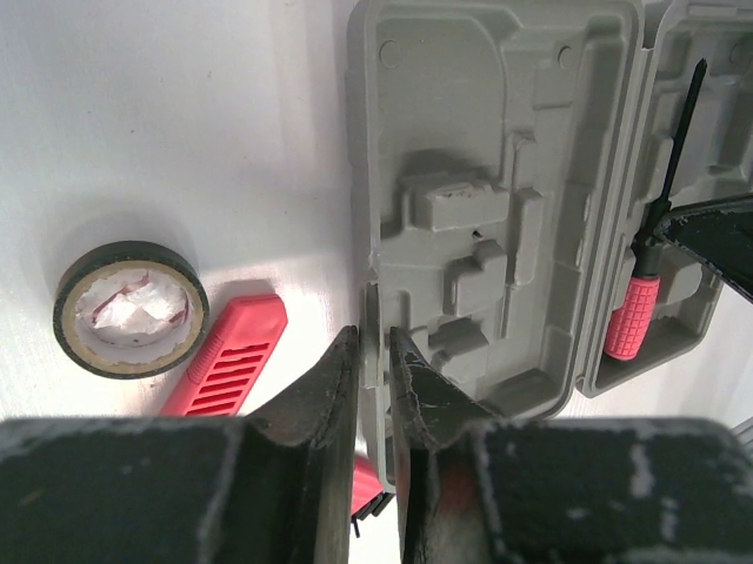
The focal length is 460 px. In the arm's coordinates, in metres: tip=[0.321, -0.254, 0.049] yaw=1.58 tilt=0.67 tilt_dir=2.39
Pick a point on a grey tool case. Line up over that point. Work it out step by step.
Grey tool case: pixel (511, 123)
Where the gripper would land: (327, 296)
Offset right in the image: about 0.076 m
Offset up in the image: about 0.062 m
Image right, in the arm's axes = (cos(yaw), sin(yaw)) = (cos(1.58), sin(1.58)) = (-0.009, 1.000)
Image up, in the arm's axes = (-sin(yaw), cos(yaw)) = (-1.000, -0.009)
Move = offset right * image right + offset up * image up = 0.076 * (-0.009, 1.000) + 0.062 * (-1.000, -0.009) = (-0.063, 0.075) m
Goal = tip + move = (0.321, -0.254) + (-0.063, 0.075) = (0.258, -0.179) m
Distance to move = sqrt((-0.063)^2 + 0.075^2) = 0.098 m
Lined up already (within 0.02 m)? 0.098 >= 0.02, so no
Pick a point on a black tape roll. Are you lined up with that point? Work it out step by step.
Black tape roll: pixel (108, 334)
Where the gripper would land: (327, 296)
Offset right in the image: about -0.075 m
Offset up in the image: about 0.007 m, ignoring height (the point only appears below the landing spot because of the viewpoint)
Image right, in the arm's axes = (cos(yaw), sin(yaw)) = (cos(1.58), sin(1.58)) = (-0.009, 1.000)
Image up, in the arm's axes = (-sin(yaw), cos(yaw)) = (-1.000, -0.009)
Move = offset right * image right + offset up * image up = -0.075 * (-0.009, 1.000) + 0.007 * (-1.000, -0.009) = (-0.006, -0.075) m
Goal = tip + move = (0.321, -0.254) + (-0.006, -0.075) = (0.315, -0.329) m
Distance to move = sqrt((-0.006)^2 + (-0.075)^2) = 0.075 m
Lined up (within 0.02 m)? 0.075 >= 0.02, so no
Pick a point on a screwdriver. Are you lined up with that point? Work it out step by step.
Screwdriver: pixel (628, 323)
Where the gripper would land: (327, 296)
Offset right in the image: about 0.170 m
Offset up in the image: about -0.048 m
Image right, in the arm's axes = (cos(yaw), sin(yaw)) = (cos(1.58), sin(1.58)) = (-0.009, 1.000)
Image up, in the arm's axes = (-sin(yaw), cos(yaw)) = (-1.000, -0.009)
Move = offset right * image right + offset up * image up = 0.170 * (-0.009, 1.000) + (-0.048) * (-1.000, -0.009) = (0.046, 0.170) m
Goal = tip + move = (0.321, -0.254) + (0.046, 0.170) = (0.367, -0.084) m
Distance to move = sqrt(0.046^2 + 0.170^2) = 0.176 m
Lined up (within 0.02 m)? 0.176 >= 0.02, so no
